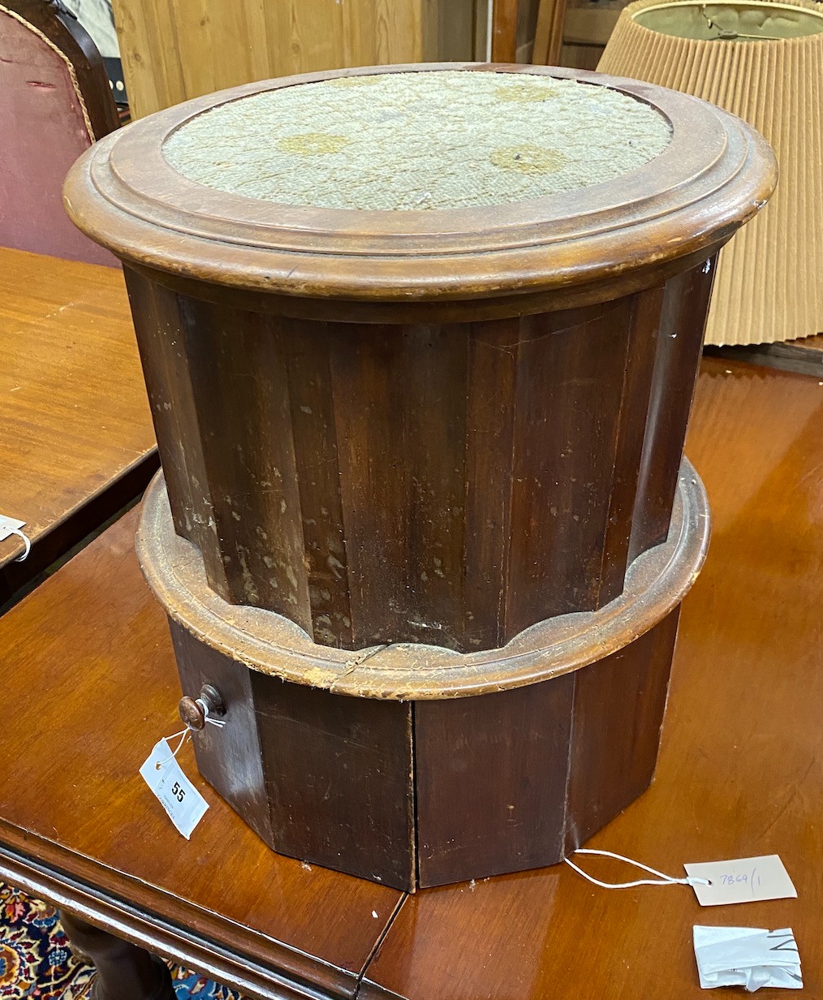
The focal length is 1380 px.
Of the auction tag at (741, 880) and the point at (761, 651), which has the smaller depth? Tell me briefly. That would be the auction tag at (741, 880).
How far back is the point at (359, 611) relative to the round wooden lid at (429, 239), as seen by the camera? Tell me briefly. About 11.8 centimeters.
In three-dimensional space, how far apart are the auction tag at (741, 880) and the folded white paper at (747, 958)? Tell me briefly. I'd say 6.5 centimeters.
How much distance separates the camera from the folded white paper? Tell me briefly. Approximately 88.5 centimeters.
